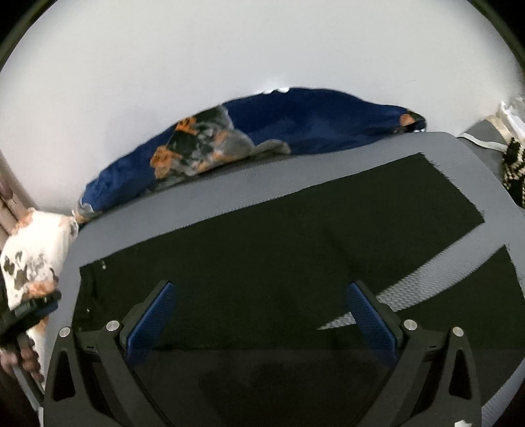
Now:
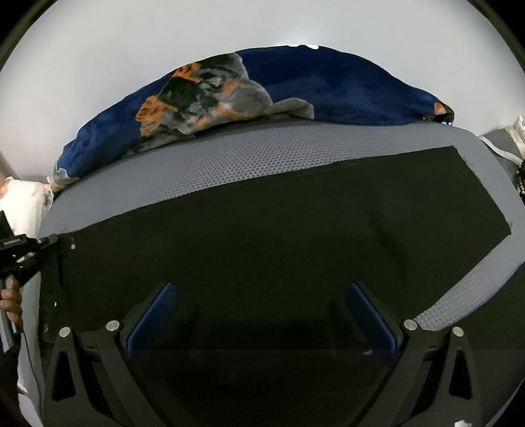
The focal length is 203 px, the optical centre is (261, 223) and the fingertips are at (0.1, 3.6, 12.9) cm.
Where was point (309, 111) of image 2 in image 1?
[285, 148]
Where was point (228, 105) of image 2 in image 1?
[221, 151]
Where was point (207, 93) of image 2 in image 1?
[204, 142]
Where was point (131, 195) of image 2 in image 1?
[151, 226]
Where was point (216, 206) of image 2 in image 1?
[215, 231]
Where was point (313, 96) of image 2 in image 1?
[286, 136]
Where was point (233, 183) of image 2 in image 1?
[228, 213]
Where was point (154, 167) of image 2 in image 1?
[167, 202]
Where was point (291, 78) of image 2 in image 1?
[266, 123]
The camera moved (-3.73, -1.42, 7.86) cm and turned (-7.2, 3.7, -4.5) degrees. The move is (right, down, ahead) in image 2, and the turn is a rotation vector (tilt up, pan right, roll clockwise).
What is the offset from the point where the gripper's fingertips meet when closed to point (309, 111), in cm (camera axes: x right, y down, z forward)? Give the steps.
Same point in image 1: (285, 148)
Lens distortion: too large to triangulate
Depth by eye ≈ 26.3 cm
Right of the camera ≈ 7.2 cm
Down from the camera ≈ -16.6 cm
From the fingertips = (right, down, depth) − fingertips = (7.2, -16.6, 26.3) − (0.1, 3.6, 12.9) = (7.1, -20.2, 13.4) cm
Between the fingers? no
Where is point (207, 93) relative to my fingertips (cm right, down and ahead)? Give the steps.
Same point in image 1: (204, 142)
Lens distortion: too large to triangulate
Depth by eye ≈ 24.8 cm
Right of the camera ≈ -7.9 cm
Down from the camera ≈ -19.2 cm
From the fingertips = (right, down, depth) − fingertips = (-7.9, -19.2, 24.8) − (0.1, 3.6, 12.9) = (-8.0, -22.8, 11.9) cm
Between the fingers? no
